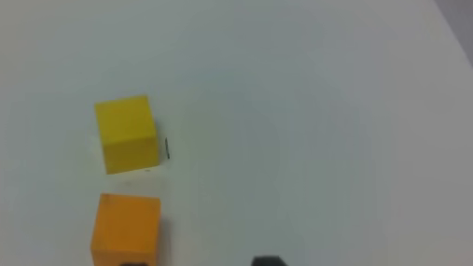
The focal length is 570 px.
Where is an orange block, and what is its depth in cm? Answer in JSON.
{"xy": [125, 234], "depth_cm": 36.1}
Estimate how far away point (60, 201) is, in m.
0.417
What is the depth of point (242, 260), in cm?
39.0
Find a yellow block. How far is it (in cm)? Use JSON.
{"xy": [125, 133], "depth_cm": 40.9}
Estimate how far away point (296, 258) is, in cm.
39.2
